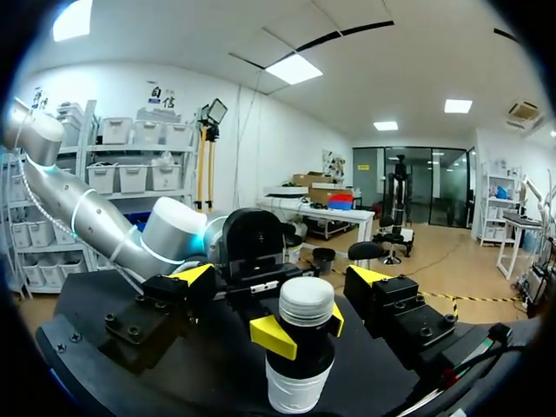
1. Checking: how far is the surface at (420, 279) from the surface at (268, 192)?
approx. 2.23 m
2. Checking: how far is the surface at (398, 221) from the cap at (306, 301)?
approx. 2.94 m
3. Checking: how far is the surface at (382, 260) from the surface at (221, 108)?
approx. 2.67 m
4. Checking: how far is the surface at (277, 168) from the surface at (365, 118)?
approx. 2.28 m
